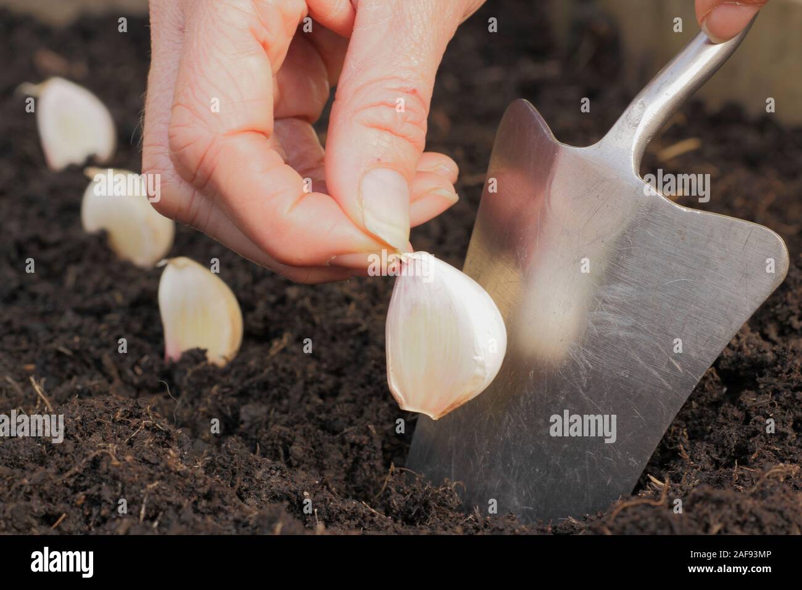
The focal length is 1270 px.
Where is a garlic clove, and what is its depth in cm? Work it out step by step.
Location: (440, 337)
Edges: (434, 257), (443, 414)
Apparent size = √((443 − 434)² + (414 − 257)²) = 157 px
Real size ≈ 3.5 cm
Depth = focal length × real size / apparent size = 1270 × 3.5 / 157 = 28.3 cm
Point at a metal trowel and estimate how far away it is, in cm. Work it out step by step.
Location: (593, 309)
Edges: (520, 518), (701, 32)
Apparent size = √((701 − 520)² + (518 − 32)²) = 519 px
Real size ≈ 11.6 cm
Depth = focal length × real size / apparent size = 1270 × 11.6 / 519 = 28.4 cm
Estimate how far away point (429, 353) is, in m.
0.28
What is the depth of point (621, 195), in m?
0.28
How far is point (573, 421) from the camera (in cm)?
28.4
